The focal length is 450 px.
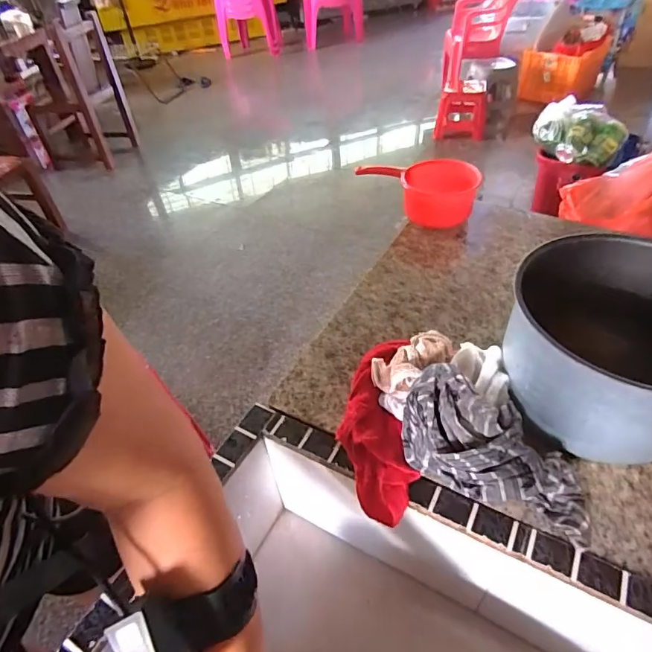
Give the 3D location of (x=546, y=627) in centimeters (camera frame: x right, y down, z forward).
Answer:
(24.5, 33.6, 50.4)

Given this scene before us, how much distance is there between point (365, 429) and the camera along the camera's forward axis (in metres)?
0.511

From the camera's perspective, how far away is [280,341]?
1719mm

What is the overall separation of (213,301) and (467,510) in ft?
5.304

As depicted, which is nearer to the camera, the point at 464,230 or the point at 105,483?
the point at 105,483

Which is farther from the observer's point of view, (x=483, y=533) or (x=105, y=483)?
(x=483, y=533)

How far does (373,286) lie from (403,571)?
0.413m

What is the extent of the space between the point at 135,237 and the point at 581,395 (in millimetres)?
2426

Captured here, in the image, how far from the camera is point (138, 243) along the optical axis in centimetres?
240.5

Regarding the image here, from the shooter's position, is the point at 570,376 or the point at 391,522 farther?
the point at 391,522

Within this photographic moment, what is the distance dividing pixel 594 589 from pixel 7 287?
51.0 centimetres

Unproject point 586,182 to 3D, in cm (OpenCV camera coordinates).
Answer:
(52.5, -28.9, 91.5)

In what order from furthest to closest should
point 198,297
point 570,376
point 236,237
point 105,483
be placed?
point 236,237 → point 198,297 → point 570,376 → point 105,483

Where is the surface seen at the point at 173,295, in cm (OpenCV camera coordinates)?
(-64.4, -13.1, 191.7)

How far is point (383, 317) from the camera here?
68.9cm

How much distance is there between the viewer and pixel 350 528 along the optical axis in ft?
1.995

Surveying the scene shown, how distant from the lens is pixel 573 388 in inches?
17.05

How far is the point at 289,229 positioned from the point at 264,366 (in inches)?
38.13

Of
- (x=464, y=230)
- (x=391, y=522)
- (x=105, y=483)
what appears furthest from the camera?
(x=464, y=230)

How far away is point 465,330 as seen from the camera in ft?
2.188

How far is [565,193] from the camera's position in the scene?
886 millimetres

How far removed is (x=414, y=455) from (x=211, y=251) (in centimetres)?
201.1

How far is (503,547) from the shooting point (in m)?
0.447
